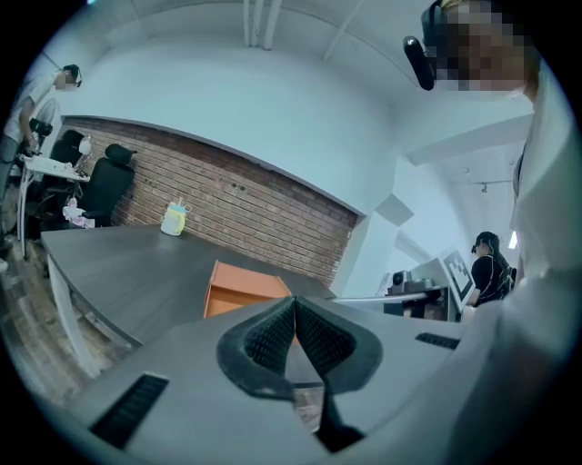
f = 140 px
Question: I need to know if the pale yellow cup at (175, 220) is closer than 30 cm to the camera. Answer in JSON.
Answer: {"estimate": false}

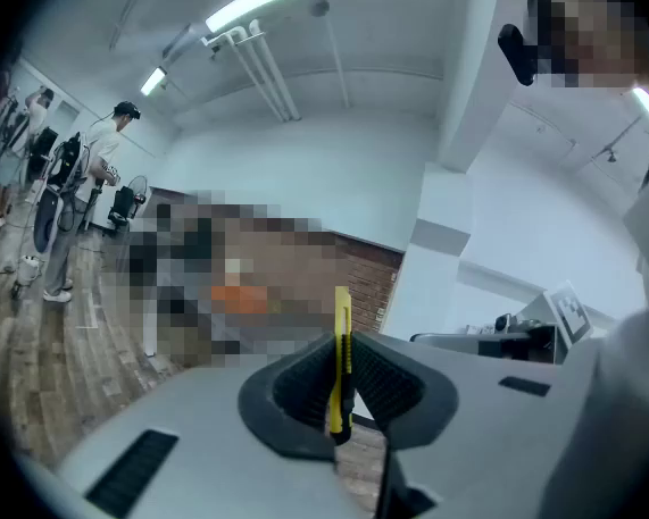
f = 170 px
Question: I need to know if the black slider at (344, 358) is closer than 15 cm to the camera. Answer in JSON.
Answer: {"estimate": true}

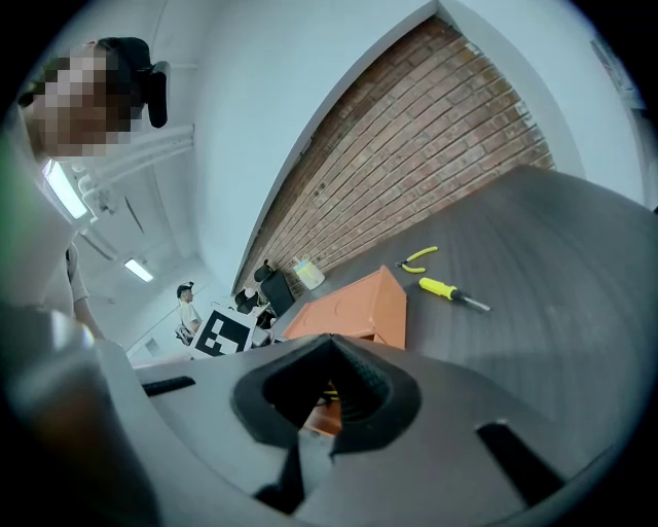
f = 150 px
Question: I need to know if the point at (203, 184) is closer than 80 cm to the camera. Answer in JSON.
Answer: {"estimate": false}

